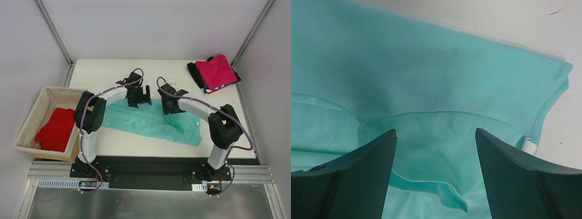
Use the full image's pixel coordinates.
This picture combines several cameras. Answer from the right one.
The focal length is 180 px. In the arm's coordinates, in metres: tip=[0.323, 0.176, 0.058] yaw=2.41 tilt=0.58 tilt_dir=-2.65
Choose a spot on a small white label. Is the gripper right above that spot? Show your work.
Small white label: pixel (528, 147)
Going straight down, the gripper lands at: (427, 116)
Offset right in the image ≈ 0.139 m
Offset up in the image ≈ -0.061 m
Image right, in the arm's axes = (cos(yaw), sin(yaw)) = (cos(2.41), sin(2.41)) = (-0.744, 0.668)
Image up, in the arm's axes = (-sin(yaw), cos(yaw)) = (-0.668, -0.744)
Move = offset right * image right + offset up * image up = 0.139 * (-0.744, 0.668) + (-0.061) * (-0.668, -0.744) = (-0.063, 0.138) m
Goal = tip + move = (0.323, 0.176) + (-0.063, 0.138) = (0.260, 0.314) m
Distance to move = sqrt((-0.063)^2 + 0.138^2) = 0.152 m
Lined up (within 0.02 m)? 0.152 >= 0.02, so no
